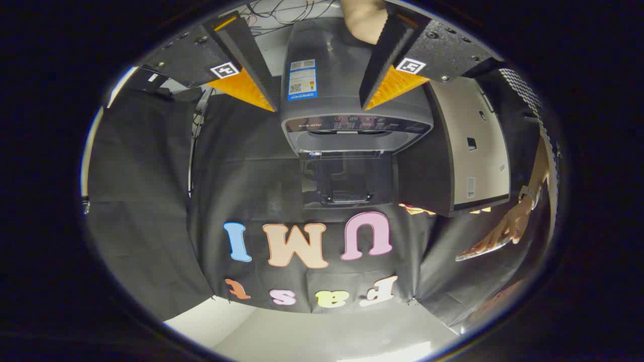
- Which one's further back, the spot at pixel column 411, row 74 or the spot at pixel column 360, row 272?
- the spot at pixel column 360, row 272
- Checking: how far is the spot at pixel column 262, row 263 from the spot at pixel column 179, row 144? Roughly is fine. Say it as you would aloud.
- ninety-seven centimetres
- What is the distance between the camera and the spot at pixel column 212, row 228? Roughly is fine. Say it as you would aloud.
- seventy-eight centimetres
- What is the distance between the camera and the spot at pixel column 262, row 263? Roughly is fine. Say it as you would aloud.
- seventy-eight centimetres
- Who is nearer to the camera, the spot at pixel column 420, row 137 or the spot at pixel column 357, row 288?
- the spot at pixel column 420, row 137
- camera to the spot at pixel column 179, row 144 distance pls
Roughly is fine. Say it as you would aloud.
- seventy-four centimetres
